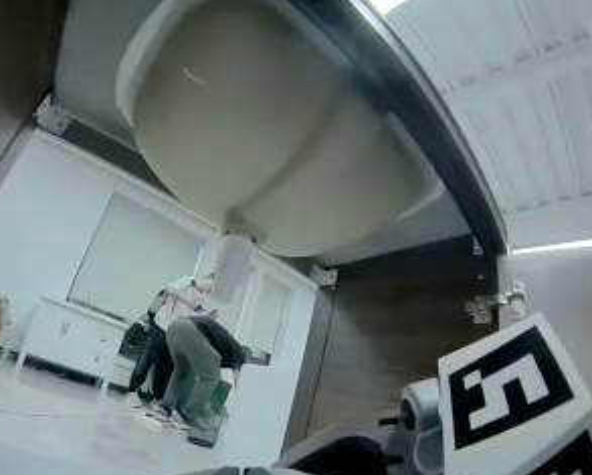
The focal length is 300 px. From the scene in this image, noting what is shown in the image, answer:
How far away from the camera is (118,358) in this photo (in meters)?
3.075

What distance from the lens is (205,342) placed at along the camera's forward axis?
2.142 m

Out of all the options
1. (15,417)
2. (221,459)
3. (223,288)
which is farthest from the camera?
(221,459)

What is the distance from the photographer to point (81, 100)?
45.4 centimetres

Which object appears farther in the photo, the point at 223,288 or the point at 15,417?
the point at 15,417

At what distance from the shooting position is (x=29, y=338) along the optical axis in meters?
2.146

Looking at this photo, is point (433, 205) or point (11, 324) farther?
point (11, 324)

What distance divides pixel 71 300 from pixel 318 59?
12.682 ft

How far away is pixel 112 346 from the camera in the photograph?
8.865ft

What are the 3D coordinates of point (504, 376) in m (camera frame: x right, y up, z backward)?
(0.094, -0.054, -0.117)

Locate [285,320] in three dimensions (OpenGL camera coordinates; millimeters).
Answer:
(-149, -1413, -5162)

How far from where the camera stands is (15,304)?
97.17 inches

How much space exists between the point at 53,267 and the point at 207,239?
7.386ft

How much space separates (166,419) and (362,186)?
2.284m

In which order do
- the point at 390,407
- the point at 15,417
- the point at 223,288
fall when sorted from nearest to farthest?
the point at 223,288
the point at 390,407
the point at 15,417

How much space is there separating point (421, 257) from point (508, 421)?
57.9 centimetres

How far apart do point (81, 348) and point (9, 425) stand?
7.347ft

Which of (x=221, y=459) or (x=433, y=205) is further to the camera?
(x=221, y=459)

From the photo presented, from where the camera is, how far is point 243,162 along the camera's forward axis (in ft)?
1.242

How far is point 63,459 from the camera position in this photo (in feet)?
1.882

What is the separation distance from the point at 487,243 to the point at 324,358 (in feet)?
1.347

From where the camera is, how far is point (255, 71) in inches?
12.91

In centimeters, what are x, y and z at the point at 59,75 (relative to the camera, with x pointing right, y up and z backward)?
(-36.2, 29.3, -40.7)
